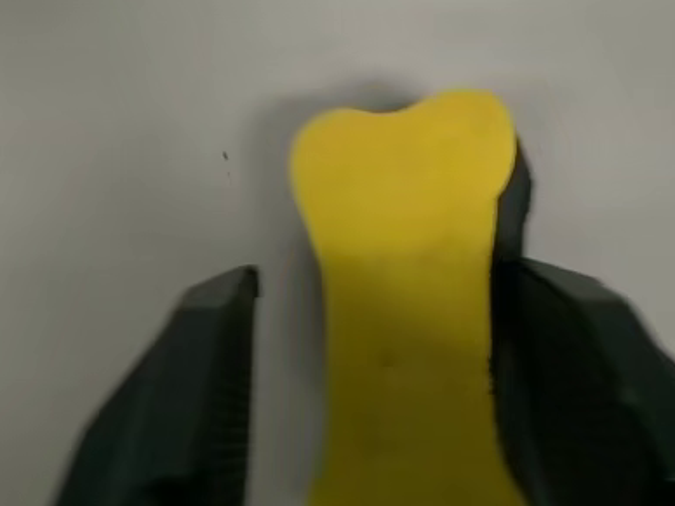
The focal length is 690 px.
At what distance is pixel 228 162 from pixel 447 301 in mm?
46

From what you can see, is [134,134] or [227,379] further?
[134,134]

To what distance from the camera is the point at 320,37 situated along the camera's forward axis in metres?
0.119

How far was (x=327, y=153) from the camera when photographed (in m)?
0.101

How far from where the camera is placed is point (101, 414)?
69 millimetres

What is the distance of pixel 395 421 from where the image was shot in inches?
3.89

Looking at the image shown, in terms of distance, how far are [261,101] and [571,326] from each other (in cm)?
6.5

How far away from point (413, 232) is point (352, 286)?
0.039 ft

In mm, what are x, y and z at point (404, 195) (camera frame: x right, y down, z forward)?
(10, -8, 99)

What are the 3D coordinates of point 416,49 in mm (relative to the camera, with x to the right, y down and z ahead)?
(14, -36, 120)

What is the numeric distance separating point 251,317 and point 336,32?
0.175ft

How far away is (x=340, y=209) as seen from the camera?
101 mm

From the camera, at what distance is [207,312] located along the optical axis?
8.1 cm

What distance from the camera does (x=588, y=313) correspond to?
80 millimetres

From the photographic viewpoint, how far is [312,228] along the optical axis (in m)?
0.102

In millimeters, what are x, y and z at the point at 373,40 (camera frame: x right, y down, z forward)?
(6, -37, 120)

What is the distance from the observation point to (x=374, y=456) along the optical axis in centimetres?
10.0

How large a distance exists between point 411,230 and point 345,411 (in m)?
0.028
